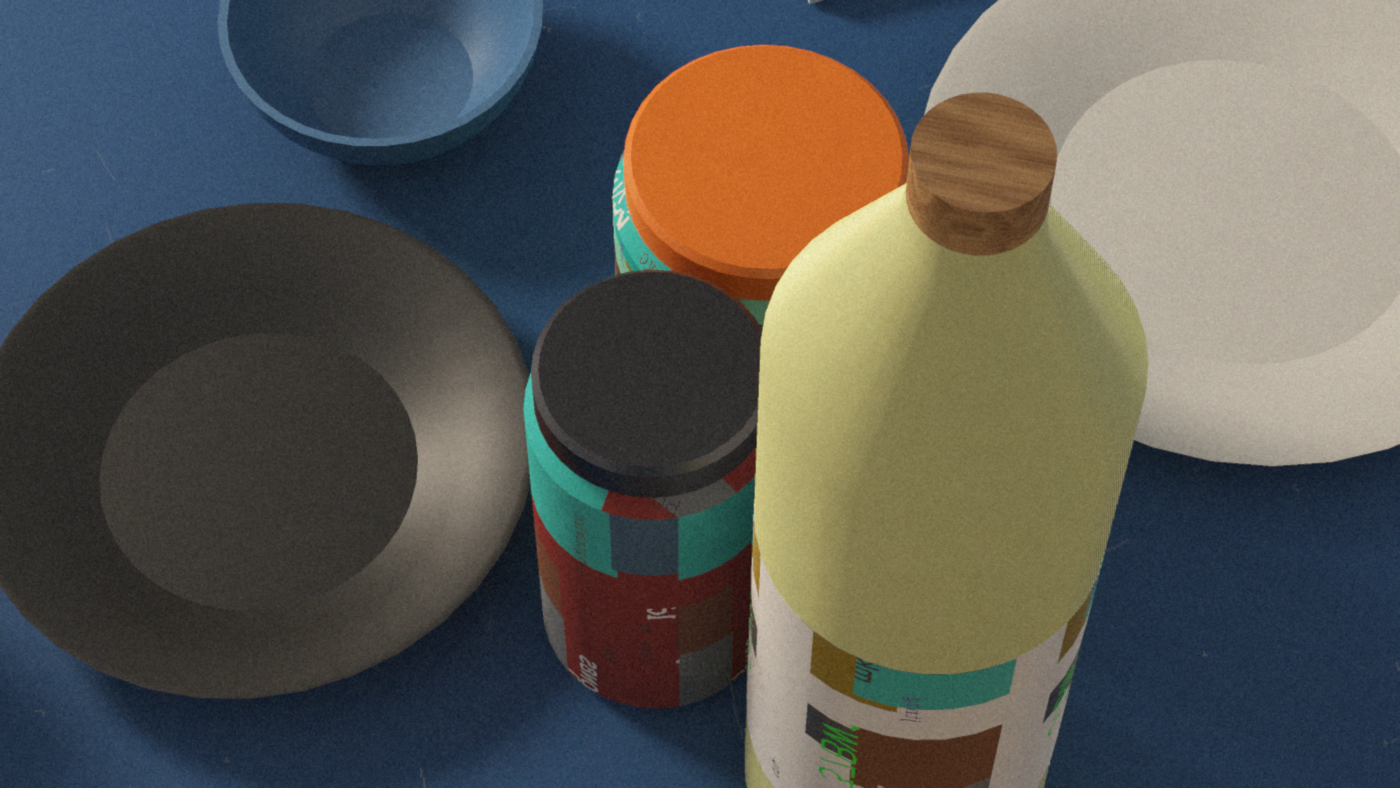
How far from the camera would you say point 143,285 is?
3.083 ft

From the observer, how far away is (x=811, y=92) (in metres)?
0.836

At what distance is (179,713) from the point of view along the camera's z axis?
881mm

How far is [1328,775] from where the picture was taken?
87.2 centimetres

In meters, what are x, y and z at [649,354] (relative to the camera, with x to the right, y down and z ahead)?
(-0.013, -0.010, 0.777)

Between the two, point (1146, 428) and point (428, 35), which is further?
point (428, 35)

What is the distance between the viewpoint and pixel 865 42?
1009 millimetres

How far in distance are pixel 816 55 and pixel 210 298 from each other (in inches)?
8.84

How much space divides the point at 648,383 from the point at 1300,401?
25.2cm

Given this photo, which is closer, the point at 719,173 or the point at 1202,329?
the point at 719,173

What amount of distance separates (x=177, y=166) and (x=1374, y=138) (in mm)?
397

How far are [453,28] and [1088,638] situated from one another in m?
0.303

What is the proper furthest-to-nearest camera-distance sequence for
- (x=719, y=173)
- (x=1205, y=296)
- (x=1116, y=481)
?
(x=1205, y=296), (x=719, y=173), (x=1116, y=481)

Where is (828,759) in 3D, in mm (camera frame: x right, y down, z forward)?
(34, 96, 778)

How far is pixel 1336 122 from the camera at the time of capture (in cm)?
98.8

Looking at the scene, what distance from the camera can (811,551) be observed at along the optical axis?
69.2 centimetres

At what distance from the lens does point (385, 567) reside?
2.948ft
